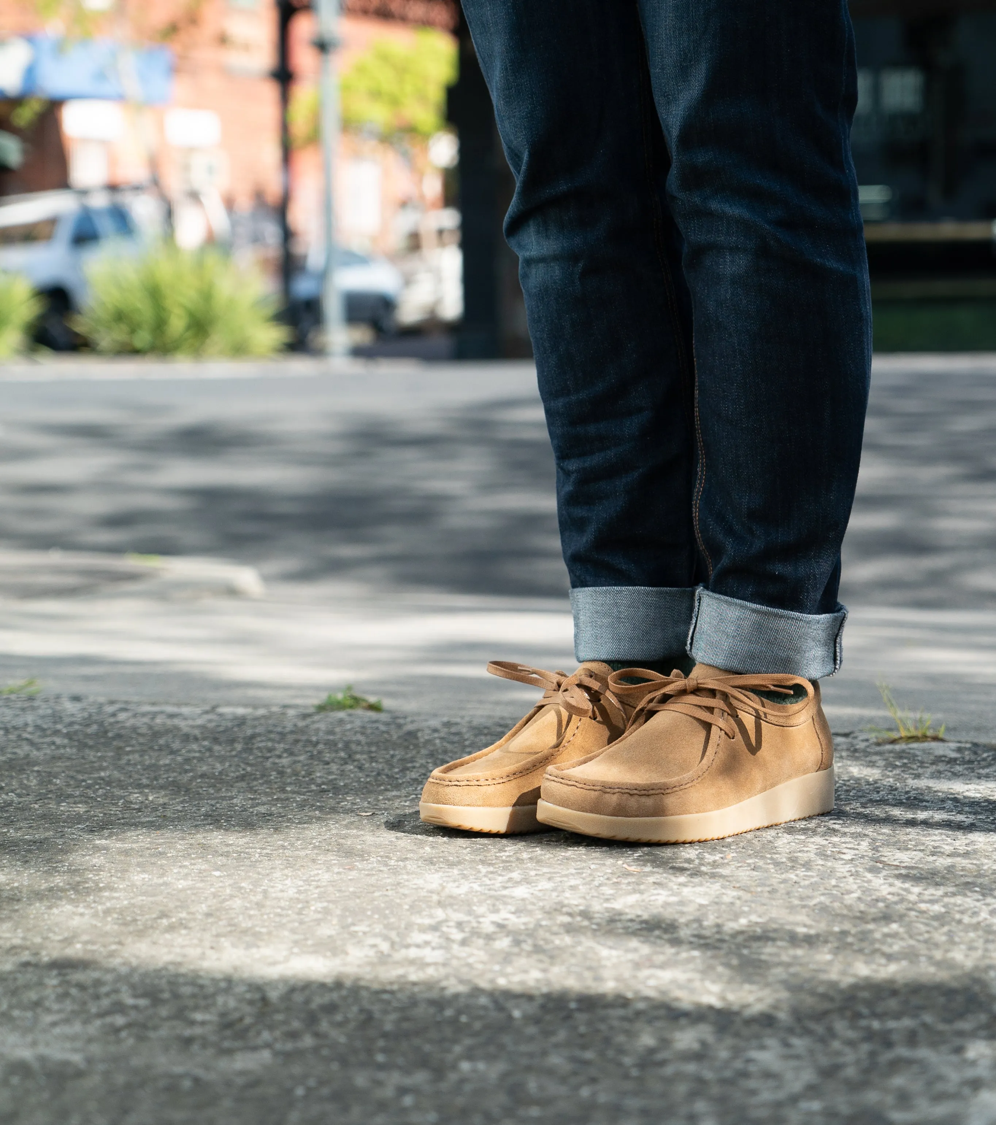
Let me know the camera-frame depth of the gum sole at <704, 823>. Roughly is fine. 7 feet
